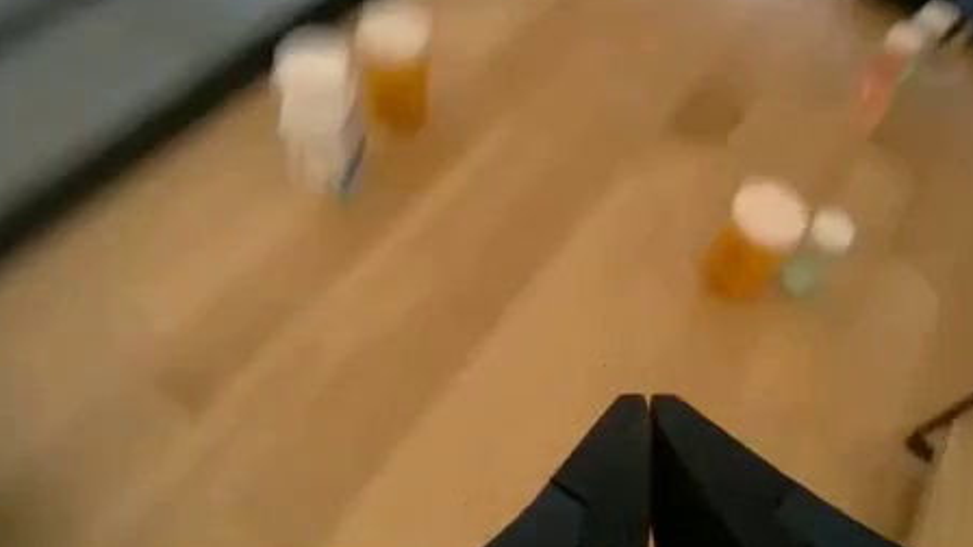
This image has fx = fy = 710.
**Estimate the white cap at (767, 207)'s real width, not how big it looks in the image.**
46 millimeters

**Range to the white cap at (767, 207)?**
416 millimeters

